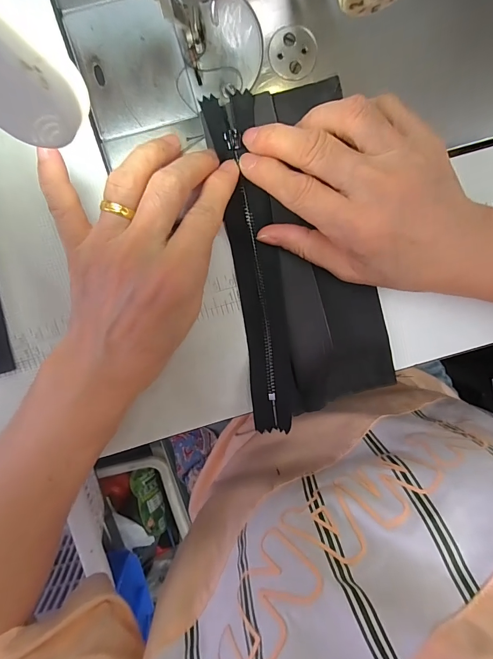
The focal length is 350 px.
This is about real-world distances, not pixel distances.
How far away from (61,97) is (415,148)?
148 millimetres

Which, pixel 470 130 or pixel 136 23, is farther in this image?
pixel 470 130

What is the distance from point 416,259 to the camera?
0.576 ft

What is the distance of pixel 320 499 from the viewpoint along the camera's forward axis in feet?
0.654

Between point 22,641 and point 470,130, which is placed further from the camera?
point 470,130

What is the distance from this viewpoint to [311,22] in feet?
0.636

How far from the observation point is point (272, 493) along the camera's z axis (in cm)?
22.9

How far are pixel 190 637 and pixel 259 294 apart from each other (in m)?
0.198

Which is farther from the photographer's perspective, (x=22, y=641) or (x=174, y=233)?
(x=22, y=641)

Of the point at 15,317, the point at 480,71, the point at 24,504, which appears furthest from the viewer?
the point at 480,71

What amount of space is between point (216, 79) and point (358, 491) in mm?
243

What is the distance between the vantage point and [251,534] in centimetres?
20.7

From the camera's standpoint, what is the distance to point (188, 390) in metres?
0.225

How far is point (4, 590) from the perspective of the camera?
19.8 cm

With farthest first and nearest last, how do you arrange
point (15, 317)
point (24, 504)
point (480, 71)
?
point (480, 71)
point (15, 317)
point (24, 504)

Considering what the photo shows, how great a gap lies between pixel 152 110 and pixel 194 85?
0.027 m

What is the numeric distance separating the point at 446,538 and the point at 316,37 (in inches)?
10.61

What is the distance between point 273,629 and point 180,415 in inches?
4.63

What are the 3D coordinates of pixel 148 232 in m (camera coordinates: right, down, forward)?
(-0.045, -0.044, 0.162)

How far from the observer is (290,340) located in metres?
0.213

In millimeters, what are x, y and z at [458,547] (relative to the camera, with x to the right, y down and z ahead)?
(100, 103, 167)

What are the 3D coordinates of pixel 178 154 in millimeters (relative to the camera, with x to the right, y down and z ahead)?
(-35, -89, 180)

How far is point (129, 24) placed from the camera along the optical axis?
187 millimetres
